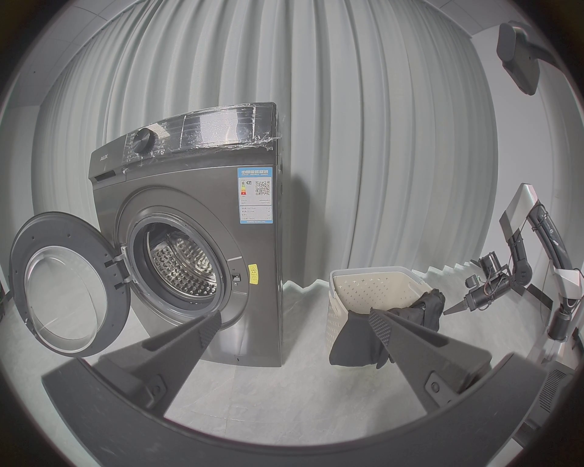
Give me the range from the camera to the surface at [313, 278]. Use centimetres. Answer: About 107 centimetres
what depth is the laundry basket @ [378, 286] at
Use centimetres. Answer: About 66 centimetres
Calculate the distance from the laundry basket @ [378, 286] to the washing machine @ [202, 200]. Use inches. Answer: About 30 inches
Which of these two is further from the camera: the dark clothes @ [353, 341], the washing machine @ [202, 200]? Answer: The dark clothes
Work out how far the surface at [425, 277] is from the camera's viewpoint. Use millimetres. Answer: About 1065 millimetres
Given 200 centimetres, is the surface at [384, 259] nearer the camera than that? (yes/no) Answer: Yes
